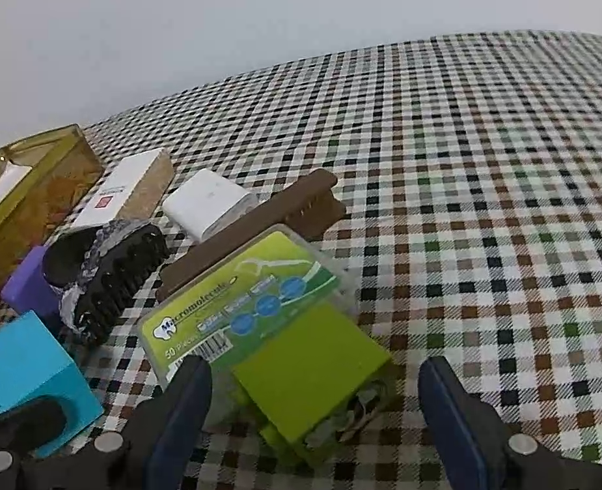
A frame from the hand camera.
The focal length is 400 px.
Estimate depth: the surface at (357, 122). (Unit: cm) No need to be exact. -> approx. 24cm
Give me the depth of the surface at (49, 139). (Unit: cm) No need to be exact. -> approx. 29cm
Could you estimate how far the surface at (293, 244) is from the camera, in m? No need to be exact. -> approx. 0.13m
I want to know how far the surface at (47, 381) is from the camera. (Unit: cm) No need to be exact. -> approx. 12cm
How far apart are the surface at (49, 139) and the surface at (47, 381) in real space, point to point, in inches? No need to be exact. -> approx. 10in
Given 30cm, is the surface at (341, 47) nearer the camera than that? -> no
